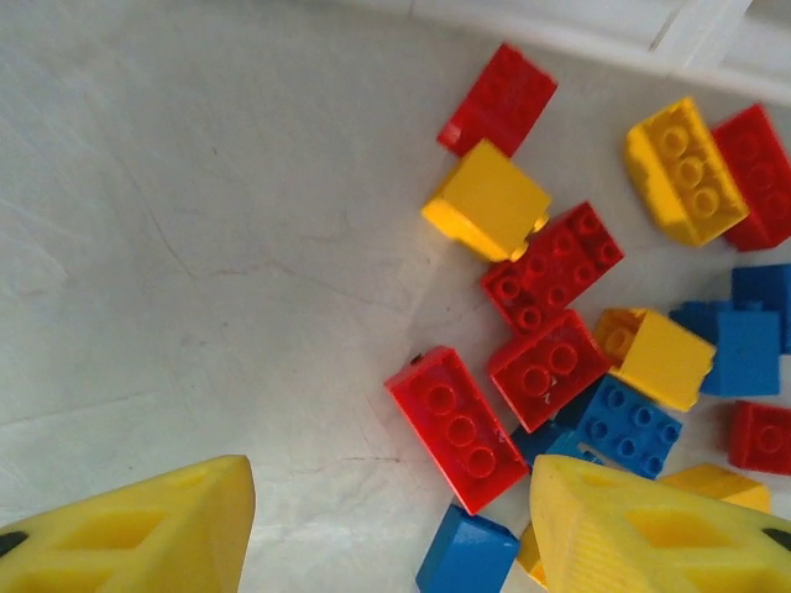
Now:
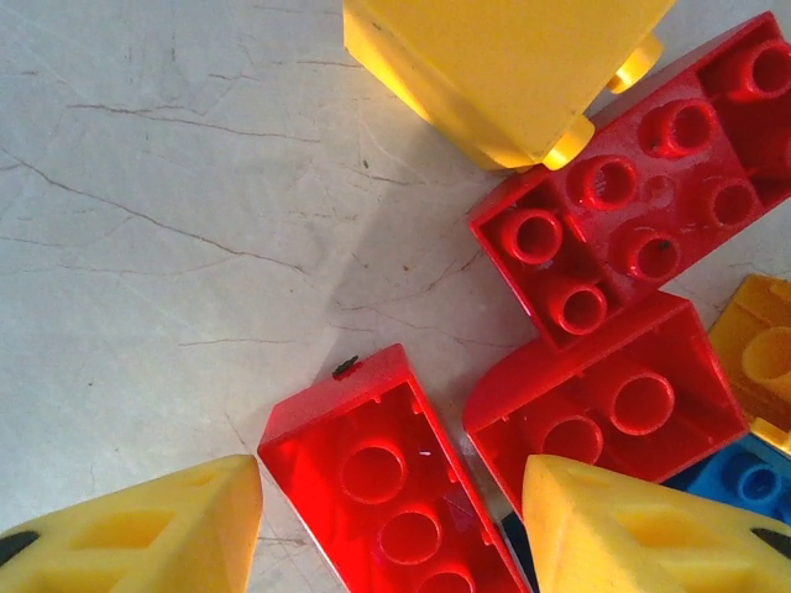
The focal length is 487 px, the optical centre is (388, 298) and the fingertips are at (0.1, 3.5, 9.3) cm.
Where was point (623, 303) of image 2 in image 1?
[546, 315]
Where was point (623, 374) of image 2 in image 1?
[552, 345]
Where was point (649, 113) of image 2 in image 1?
[548, 239]
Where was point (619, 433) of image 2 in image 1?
[555, 373]
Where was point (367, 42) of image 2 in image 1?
[433, 210]
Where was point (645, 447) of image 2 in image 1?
[567, 379]
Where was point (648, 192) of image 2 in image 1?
[551, 269]
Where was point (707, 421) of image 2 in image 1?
[592, 366]
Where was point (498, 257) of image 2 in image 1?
[493, 297]
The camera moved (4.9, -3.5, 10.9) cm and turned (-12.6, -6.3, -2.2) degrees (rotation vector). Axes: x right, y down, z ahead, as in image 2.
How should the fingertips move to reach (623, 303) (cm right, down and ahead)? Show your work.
Match in image 1: (546, 315)
Lens distortion: small
With the camera's turn undone = (546, 315) rotated by (12.6, 6.3, 2.2) degrees = (612, 213)
Disparity in y = 213 - 303 = -90 px
Pixels from centre = 213 - 298 = -85 px
Depth = (focal length · move down - pixels from centre · move ahead) / disparity = (487 · (-3.5) - (-85) · 10.9) / (-90) = (-1704.5 - (-926.5)) / (-90) = -778 / (-90) = 8.6 cm
Right of the camera = (x - centre x) · depth / focal length = (623 - 388) · 8.6 / 487 = 4.1 cm
Down from the camera = (y - centre y) · depth / focal length = (303 - 298) · 8.6 / 487 = 0.1 cm
Offset = (right, down, depth) - fingertips = (4.1, 0.1, 8.6) - (0.1, 3.5, 9.3) = (4.0, -3.4, -0.7) cm
If I closed now, would that point be between the fingertips? no
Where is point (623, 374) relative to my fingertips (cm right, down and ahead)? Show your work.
Match in image 1: (552, 345)
Lens distortion: small
With the camera's turn undone = (552, 345) rotated by (12.6, 6.3, 2.2) degrees = (615, 245)
Disparity in y = 245 - 374 = -129 px
Pixels from centre = 245 - 298 = -53 px
Depth = (focal length · move down - pixels from centre · move ahead) / disparity = (487 · (-3.5) - (-53) · 10.9) / (-129) = (-1704.5 - (-577.7)) / (-129) = -1126.8 / (-129) = 8.7 cm
Right of the camera = (x - centre x) · depth / focal length = (623 - 388) · 8.7 / 487 = 4.2 cm
Down from the camera = (y - centre y) · depth / focal length = (374 - 298) · 8.7 / 487 = 1.4 cm
Offset = (right, down, depth) - fingertips = (4.2, 1.4, 8.7) - (0.1, 3.5, 9.3) = (4.1, -2.1, -0.6) cm
If I closed now, would that point be between the fingertips? no
